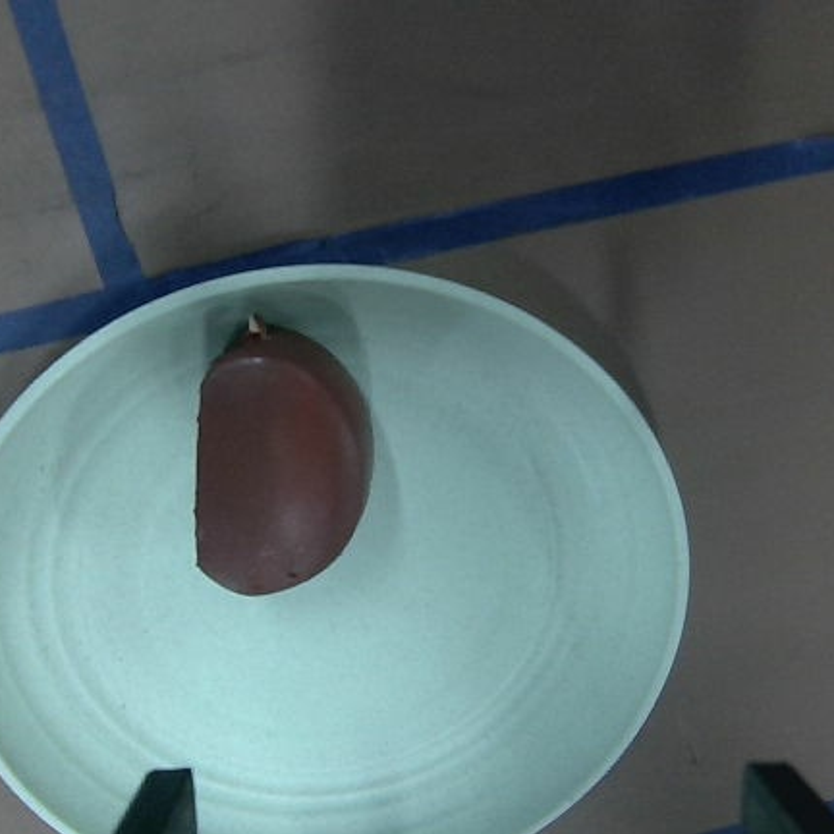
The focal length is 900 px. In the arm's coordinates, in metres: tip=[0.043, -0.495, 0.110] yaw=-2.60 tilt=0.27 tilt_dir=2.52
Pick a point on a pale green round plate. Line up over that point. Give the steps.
Pale green round plate: pixel (390, 719)
Where the gripper would land: (397, 537)
Error right in the picture ≈ -0.004 m
Error up in the picture ≈ -0.064 m
Picture right, in the arm's axes = (cos(yaw), sin(yaw)) = (cos(-2.60), sin(-2.60)) = (-0.857, -0.516)
Picture up, in the arm's axes = (-sin(yaw), cos(yaw)) = (0.516, -0.857)
Move = error right * picture right + error up * picture up = -0.004 * (-0.857, -0.516) + (-0.064) * (0.516, -0.857) = (-0.030, 0.057) m
Goal = tip + move = (0.043, -0.495) + (-0.030, 0.057) = (0.013, -0.438) m
Distance to move = sqrt((-0.030)^2 + 0.057^2) = 0.064 m
Lined up before moving (within 0.02 m)? 0.064 >= 0.02, so no
